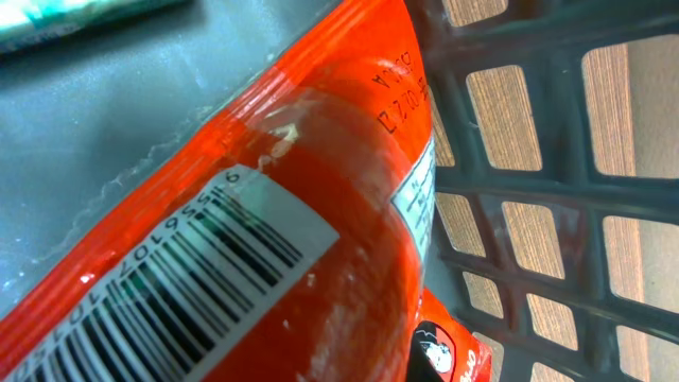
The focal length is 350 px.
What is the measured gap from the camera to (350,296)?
0.062m

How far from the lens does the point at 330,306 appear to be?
0.198 feet
